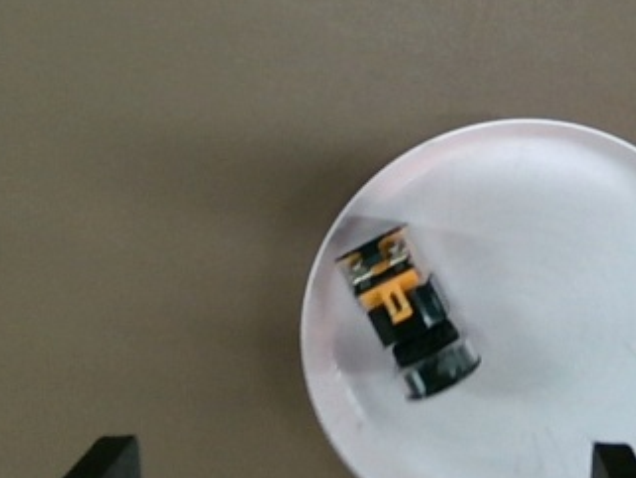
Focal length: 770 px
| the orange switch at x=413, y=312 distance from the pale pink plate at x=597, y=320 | 7.8 cm |
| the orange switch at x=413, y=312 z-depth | 31.5 cm |
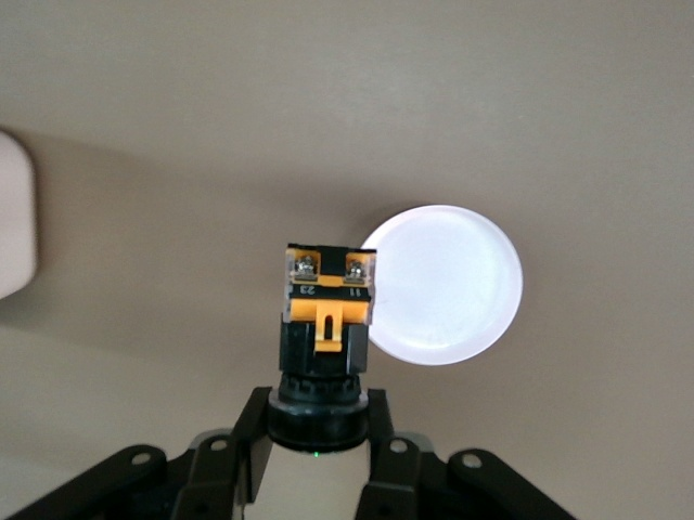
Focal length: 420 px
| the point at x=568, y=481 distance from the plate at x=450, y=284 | 30.9 cm |
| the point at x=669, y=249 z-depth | 44.0 cm |
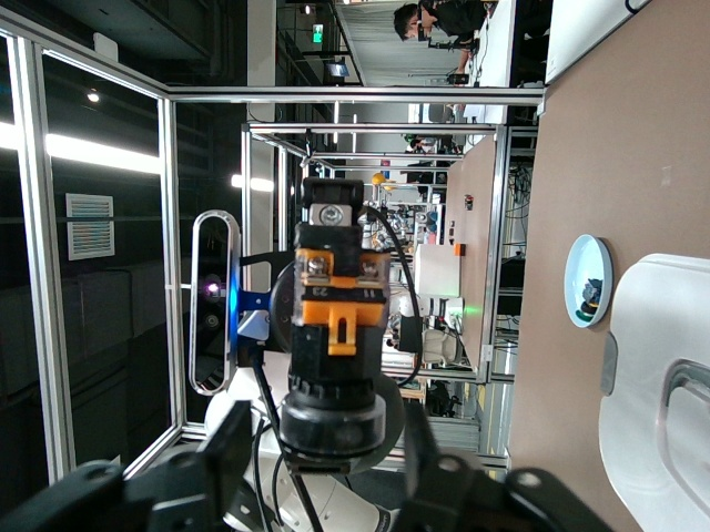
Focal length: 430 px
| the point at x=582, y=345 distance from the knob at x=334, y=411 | 87.2 cm |
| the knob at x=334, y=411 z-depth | 13.3 cm |
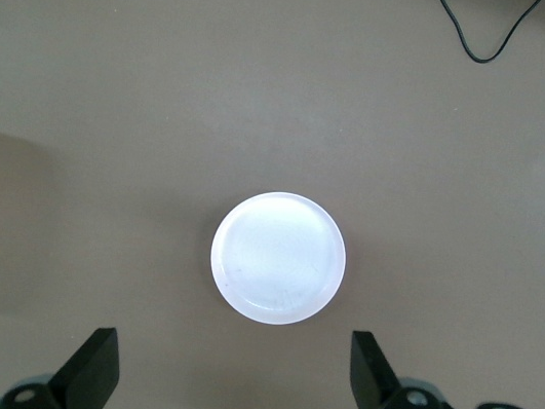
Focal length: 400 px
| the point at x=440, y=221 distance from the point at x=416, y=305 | 12.5 cm |
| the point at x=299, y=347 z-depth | 57.7 cm |
